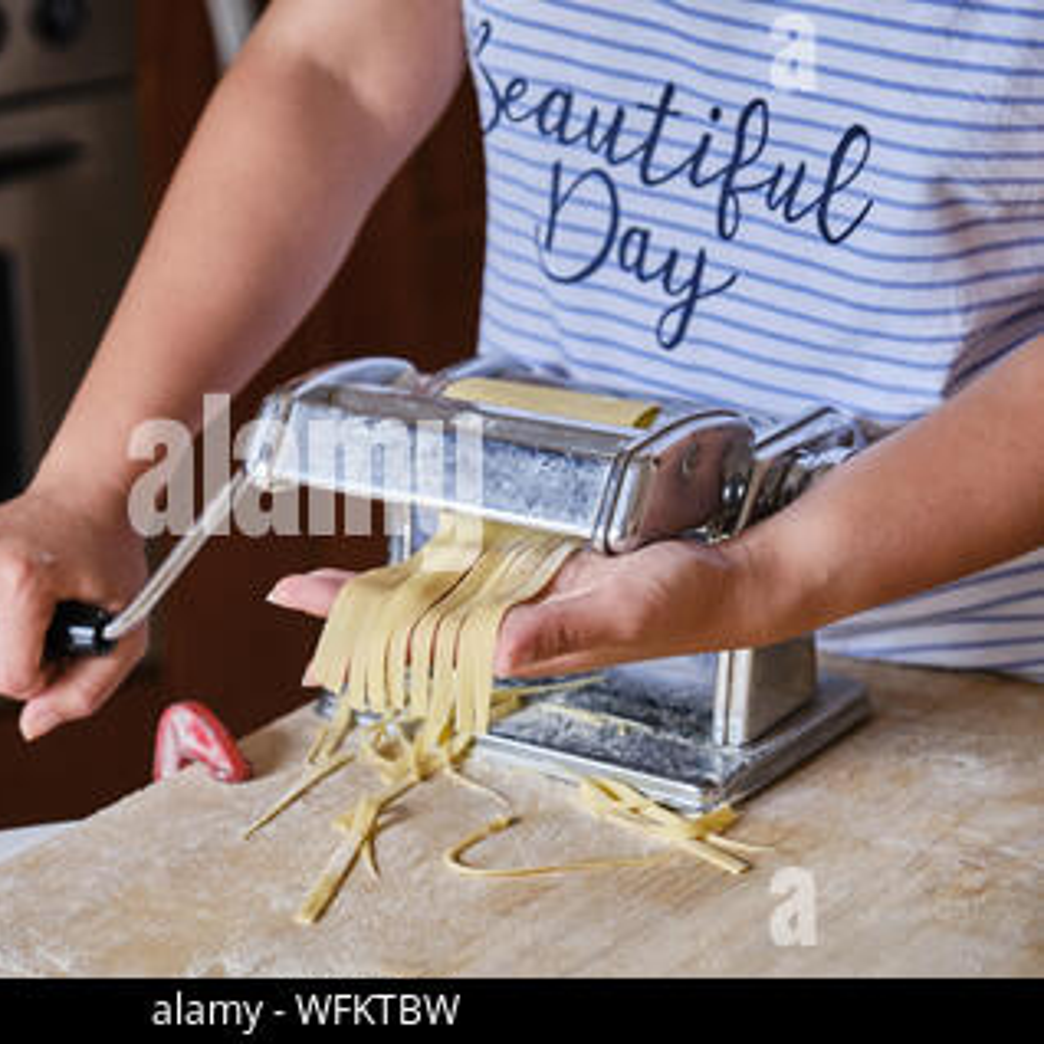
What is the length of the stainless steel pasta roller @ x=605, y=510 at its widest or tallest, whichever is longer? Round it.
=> 23 cm
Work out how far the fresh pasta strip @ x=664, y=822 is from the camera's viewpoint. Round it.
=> 112 cm
